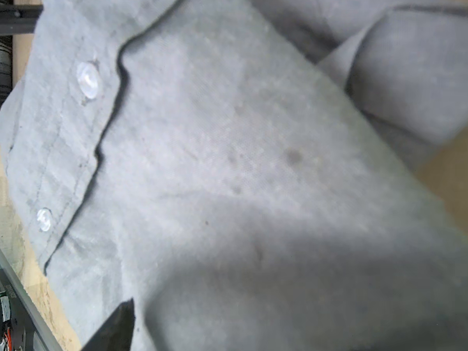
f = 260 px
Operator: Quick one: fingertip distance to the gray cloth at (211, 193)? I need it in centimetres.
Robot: Looks like 4.5 centimetres.
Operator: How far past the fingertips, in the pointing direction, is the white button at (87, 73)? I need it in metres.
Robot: Around 0.043 metres forward.
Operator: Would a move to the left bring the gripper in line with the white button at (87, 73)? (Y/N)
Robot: Y
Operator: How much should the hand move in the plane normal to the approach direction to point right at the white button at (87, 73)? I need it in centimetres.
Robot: The gripper should go 4.6 centimetres left and 7.3 centimetres up.
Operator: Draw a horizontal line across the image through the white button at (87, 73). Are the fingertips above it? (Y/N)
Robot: N.
